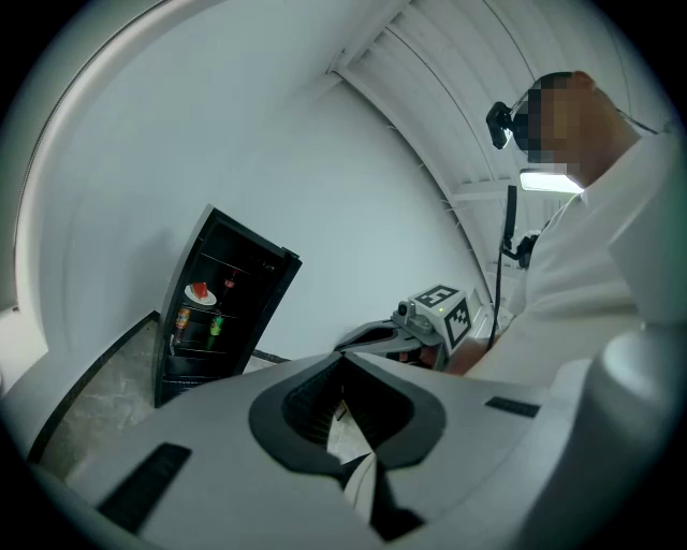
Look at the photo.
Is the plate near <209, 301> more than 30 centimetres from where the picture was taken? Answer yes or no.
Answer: yes
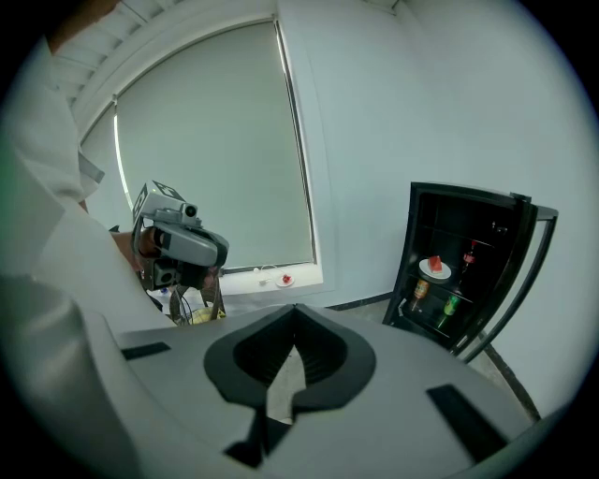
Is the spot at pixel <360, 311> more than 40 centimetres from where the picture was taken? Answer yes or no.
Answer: yes
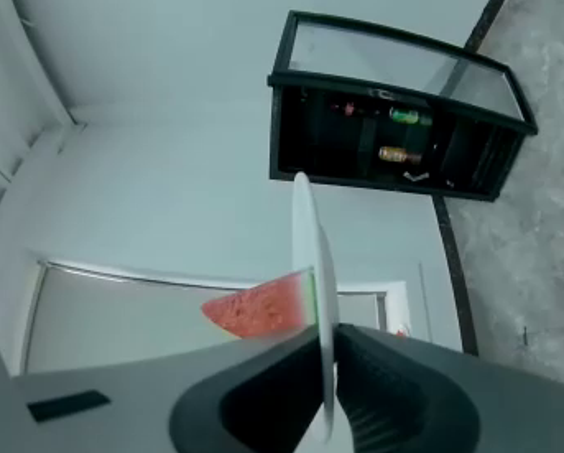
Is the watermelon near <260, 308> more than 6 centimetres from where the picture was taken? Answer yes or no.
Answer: yes
